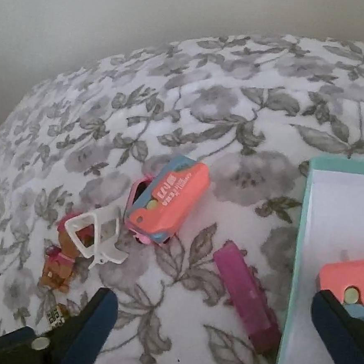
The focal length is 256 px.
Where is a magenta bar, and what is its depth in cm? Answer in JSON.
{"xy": [248, 297], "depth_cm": 17.2}
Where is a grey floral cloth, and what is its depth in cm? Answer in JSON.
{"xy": [250, 99], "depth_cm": 25.6}
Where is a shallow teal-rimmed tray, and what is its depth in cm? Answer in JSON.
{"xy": [303, 217], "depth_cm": 15.8}
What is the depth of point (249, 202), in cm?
21.0
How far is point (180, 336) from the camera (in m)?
0.175
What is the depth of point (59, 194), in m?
0.284
